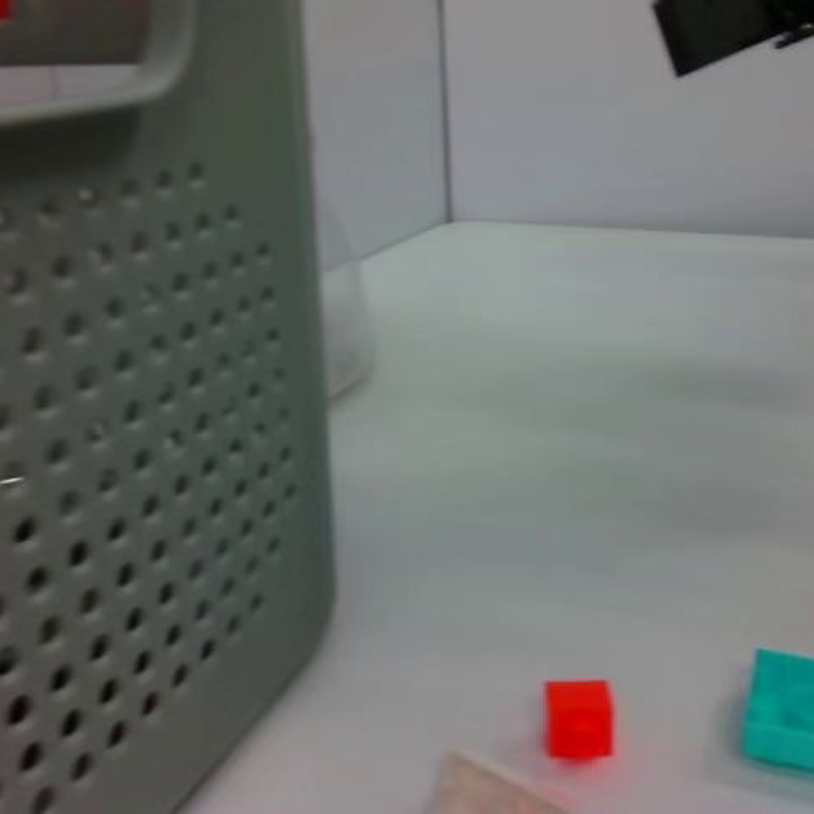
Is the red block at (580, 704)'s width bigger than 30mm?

no

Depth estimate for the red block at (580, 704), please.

247mm

